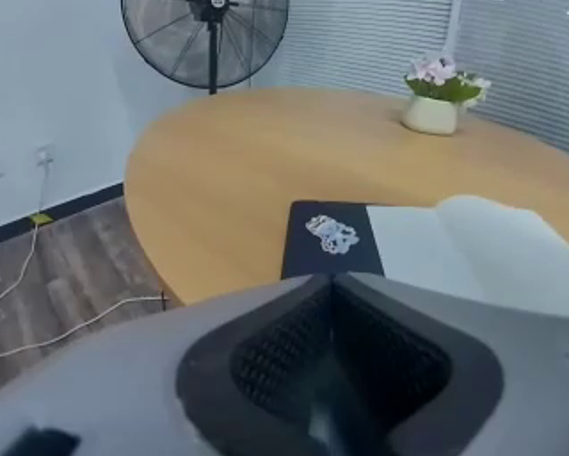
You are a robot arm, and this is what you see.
Prompt: is the spot at (239, 219) closer than 20 centimeters to the camera
[A] Yes
[B] No
Response: B

Prompt: What's the spatial distance between the spot at (150, 114) and the spot at (239, 219)?
[A] 259.0 centimeters
[B] 138.3 centimeters
Response: B

Prompt: Quick one: depth of the spot at (354, 132)?
[A] 45.9 centimeters
[B] 213.2 centimeters
[C] 127.8 centimeters
[D] 76.6 centimeters
Response: A

Prompt: How far into the scene is the spot at (150, 114), counting from the camera?
[A] 130.1 centimeters
[B] 62.7 centimeters
Response: A

Prompt: Does the spot at (434, 191) fall at a range of less than 38 centimeters from the camera?
[A] No
[B] Yes
Response: B

Prompt: What distance is the spot at (237, 218) from the camera at?
[A] 14.9 centimeters
[B] 24.5 centimeters
Response: B

